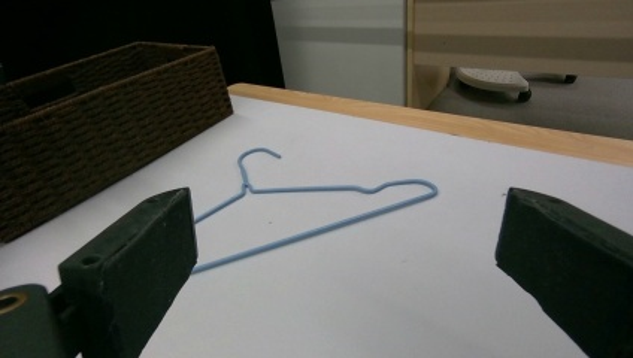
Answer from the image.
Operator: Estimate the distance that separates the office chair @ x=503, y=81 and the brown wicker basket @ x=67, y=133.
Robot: 179 cm
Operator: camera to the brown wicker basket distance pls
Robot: 40 cm
